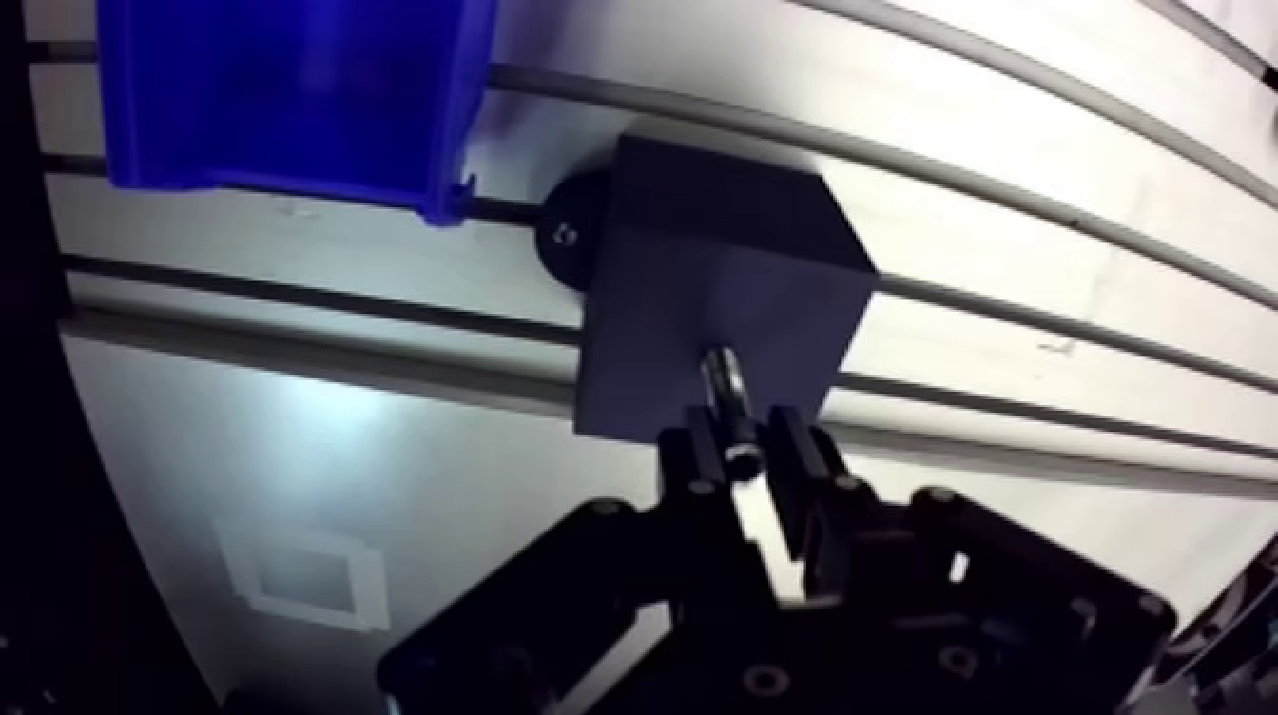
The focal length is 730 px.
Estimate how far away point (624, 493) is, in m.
0.330
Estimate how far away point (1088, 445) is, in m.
0.332
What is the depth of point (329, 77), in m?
0.223
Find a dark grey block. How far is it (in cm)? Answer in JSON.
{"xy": [704, 286], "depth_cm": 19.5}
